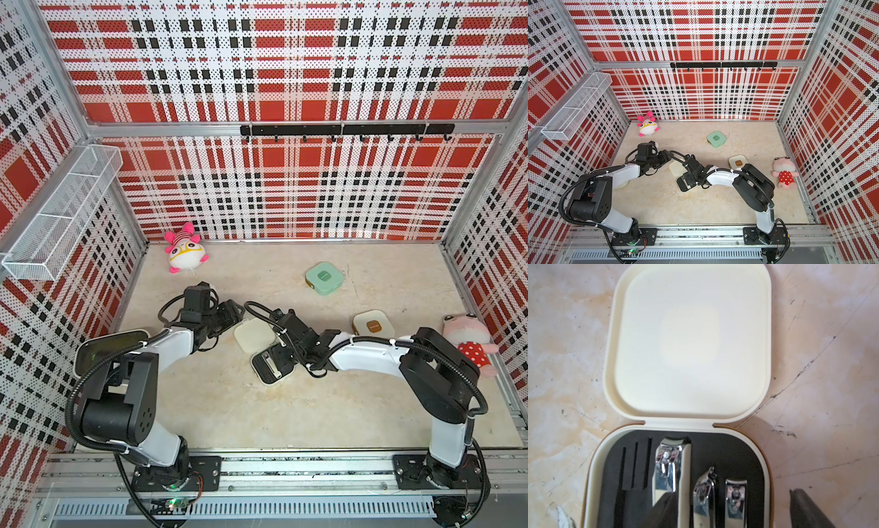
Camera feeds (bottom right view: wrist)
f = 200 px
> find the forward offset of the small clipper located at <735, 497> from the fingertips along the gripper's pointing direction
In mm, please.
11 mm.
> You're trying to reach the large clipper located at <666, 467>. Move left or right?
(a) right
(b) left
(b) left
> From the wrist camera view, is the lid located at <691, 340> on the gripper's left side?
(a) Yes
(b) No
(a) Yes
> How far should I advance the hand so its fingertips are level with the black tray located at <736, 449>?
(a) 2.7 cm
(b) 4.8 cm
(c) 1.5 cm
(a) 2.7 cm
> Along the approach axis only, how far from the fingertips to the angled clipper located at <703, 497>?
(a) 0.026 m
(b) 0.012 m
(b) 0.012 m
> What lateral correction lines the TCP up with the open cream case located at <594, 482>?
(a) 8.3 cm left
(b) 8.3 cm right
(a) 8.3 cm left
